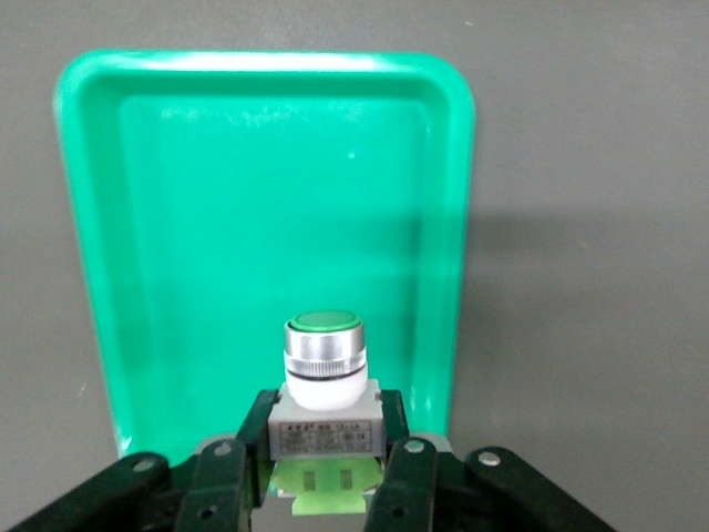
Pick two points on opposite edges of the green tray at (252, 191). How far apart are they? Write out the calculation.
Physical span ~ 26.5 cm
Edges: (83, 256), (462, 256)
Apparent span = 462 - 83 = 379 px
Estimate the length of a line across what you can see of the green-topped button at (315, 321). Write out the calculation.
Physical span ~ 2.5 cm
Edges: (289, 321), (360, 321)
Apparent span = 360 - 289 = 71 px
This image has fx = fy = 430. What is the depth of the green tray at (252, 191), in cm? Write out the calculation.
Depth = focal length * physical span / apparent span = 430 * 26.5 / 379 = 30.1 cm
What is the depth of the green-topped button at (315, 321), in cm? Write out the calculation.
Depth = focal length * physical span / apparent span = 430 * 2.5 / 71 = 15.1 cm
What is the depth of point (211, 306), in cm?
33.8
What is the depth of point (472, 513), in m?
0.104
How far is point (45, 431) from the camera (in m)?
0.380
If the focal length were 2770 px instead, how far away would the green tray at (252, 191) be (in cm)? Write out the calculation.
Depth = focal length * physical span / apparent span = 2770 * 26.5 / 379 = 193.7 cm
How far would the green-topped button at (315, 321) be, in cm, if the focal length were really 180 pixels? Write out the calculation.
Depth = focal length * physical span / apparent span = 180 * 2.5 / 71 = 6.3 cm
